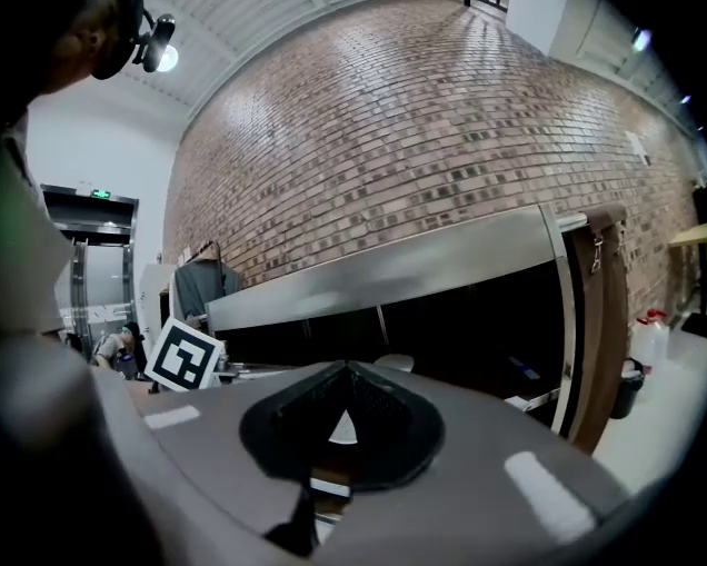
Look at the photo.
Out of point (404, 364) and point (457, 195), closest to the camera is point (404, 364).
Looking through the camera, point (315, 215) is about 82.4 centimeters away.
The distance from the camera to point (208, 205) is 121.0 centimeters.
The distance of point (218, 295) from point (404, 364) is about 102.1 centimeters.
Looking at point (318, 155) and point (279, 316), what sits nearer the lens is point (279, 316).
